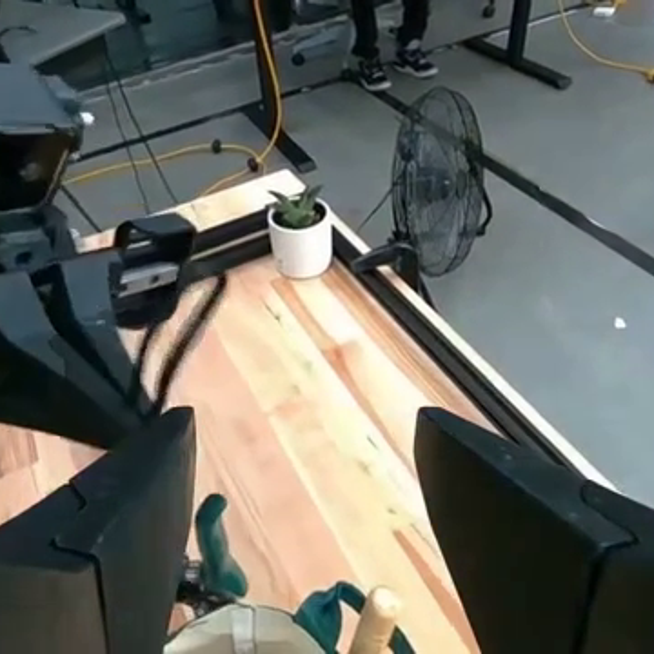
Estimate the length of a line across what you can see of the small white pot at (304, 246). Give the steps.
Physical span ≈ 7.5 cm
Edges: (271, 247), (331, 235)
Span in pixels = √((331 - 271)² + (247 - 235)²) = 61 px
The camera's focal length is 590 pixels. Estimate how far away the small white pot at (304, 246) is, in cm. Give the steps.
Distance from the camera = focal length × physical span / span in pixels = 590 × 7.5 / 61 = 72.5 cm
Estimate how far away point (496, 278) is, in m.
1.926
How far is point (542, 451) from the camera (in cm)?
50.6
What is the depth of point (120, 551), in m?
0.064
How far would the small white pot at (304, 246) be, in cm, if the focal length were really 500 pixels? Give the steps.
Distance from the camera = focal length × physical span / span in pixels = 500 × 7.5 / 61 = 61.5 cm
